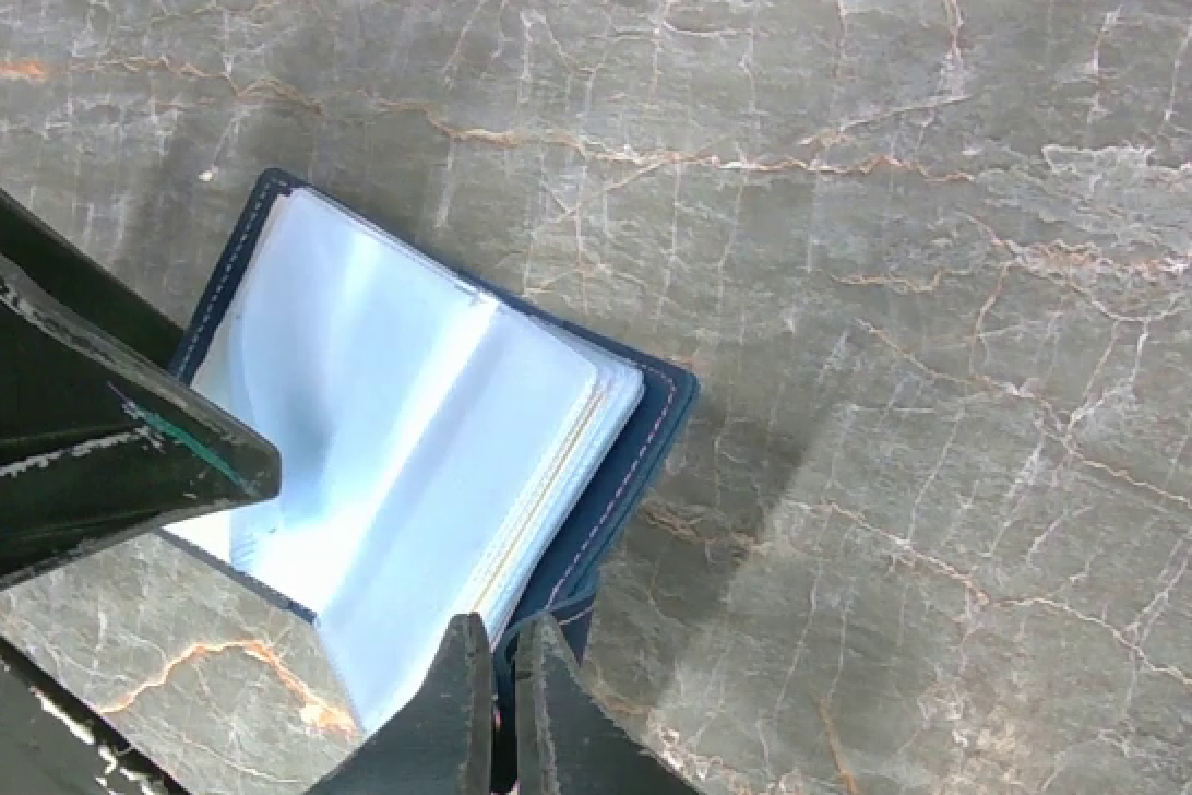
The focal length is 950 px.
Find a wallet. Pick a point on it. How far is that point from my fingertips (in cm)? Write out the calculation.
Where the fingertips would meet: pixel (509, 634), depth ≈ 15.0 cm
Wallet: pixel (424, 392), depth ≈ 22.9 cm
Ahead = object depth − fingertip depth = 22.9 − 15.0 = 7.9 cm
Right of the fingertips ≈ -2.1 cm
Down from the fingertips ≈ -5.0 cm
Straight-line distance = √(ahead² + right² + down²) = √(7.9² + (-2.1)² + (-5.0)²) = 9.6 cm
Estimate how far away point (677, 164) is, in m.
0.23
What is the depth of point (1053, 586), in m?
0.20
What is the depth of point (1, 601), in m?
0.30
